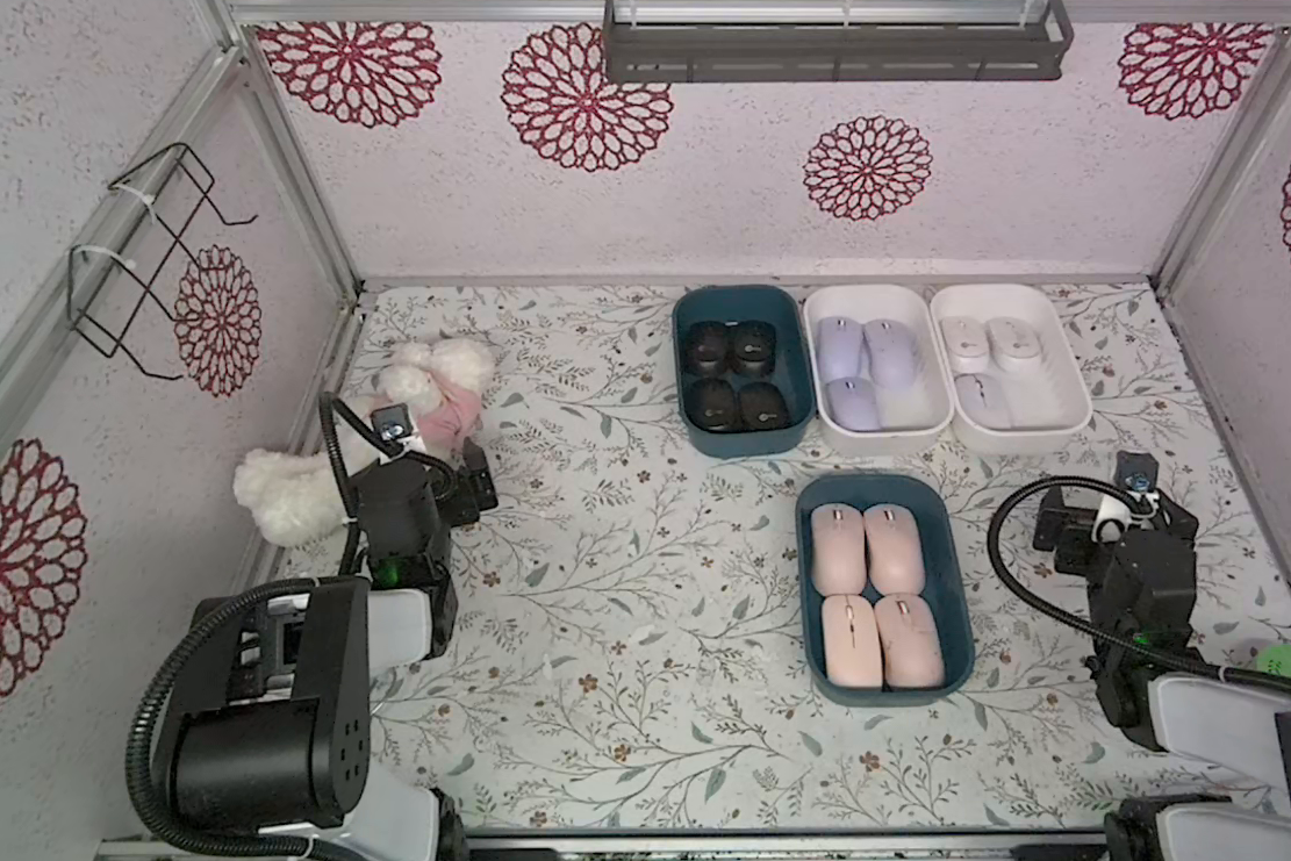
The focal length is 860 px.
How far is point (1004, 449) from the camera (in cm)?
105.8
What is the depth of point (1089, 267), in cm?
127.0
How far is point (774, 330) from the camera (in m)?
1.164
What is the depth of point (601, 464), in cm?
104.4
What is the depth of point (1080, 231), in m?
1.227
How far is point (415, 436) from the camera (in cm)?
82.8
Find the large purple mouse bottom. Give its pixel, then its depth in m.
(895, 349), 1.123 m
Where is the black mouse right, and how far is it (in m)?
(702, 344), 1.132 m
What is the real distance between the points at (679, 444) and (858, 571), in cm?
26.7
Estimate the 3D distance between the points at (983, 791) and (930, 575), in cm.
21.4
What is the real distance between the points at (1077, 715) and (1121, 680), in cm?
19.3
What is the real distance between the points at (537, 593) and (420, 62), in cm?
62.7
